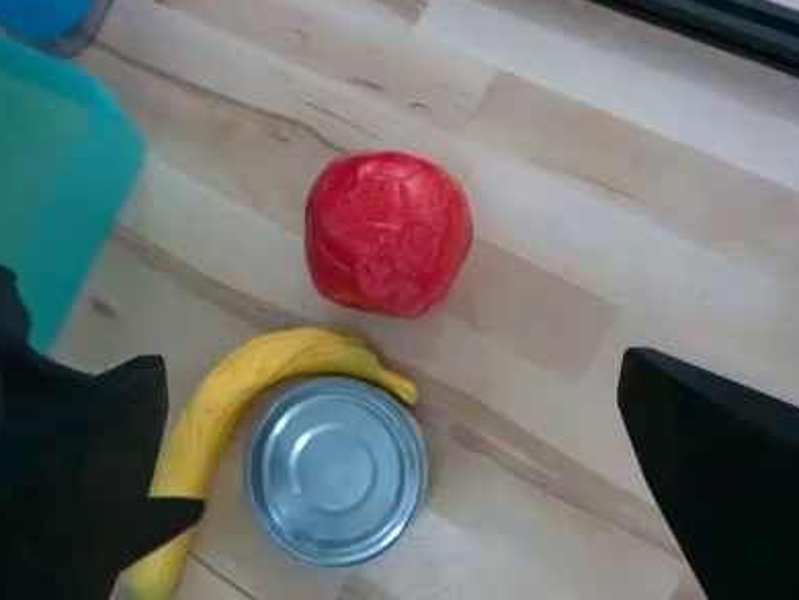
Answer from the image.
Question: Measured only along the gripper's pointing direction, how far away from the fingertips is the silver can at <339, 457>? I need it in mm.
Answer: Estimated 167 millimeters.

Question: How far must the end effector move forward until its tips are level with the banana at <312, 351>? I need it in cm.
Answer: 19.6 centimeters or so.

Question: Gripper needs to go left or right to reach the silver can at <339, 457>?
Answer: Left, I think.

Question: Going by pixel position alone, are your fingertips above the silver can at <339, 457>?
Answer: Yes.

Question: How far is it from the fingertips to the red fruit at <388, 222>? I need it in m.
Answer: roughly 0.175 meters

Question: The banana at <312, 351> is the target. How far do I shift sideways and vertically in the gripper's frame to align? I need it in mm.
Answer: To center the banana at <312, 351> on the tool axis, the gripper moves 27 millimeters to the left and 90 millimeters down.

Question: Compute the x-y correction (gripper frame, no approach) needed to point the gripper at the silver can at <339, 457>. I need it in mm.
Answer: Move the gripper 14 millimeters to the left and 131 millimeters down.

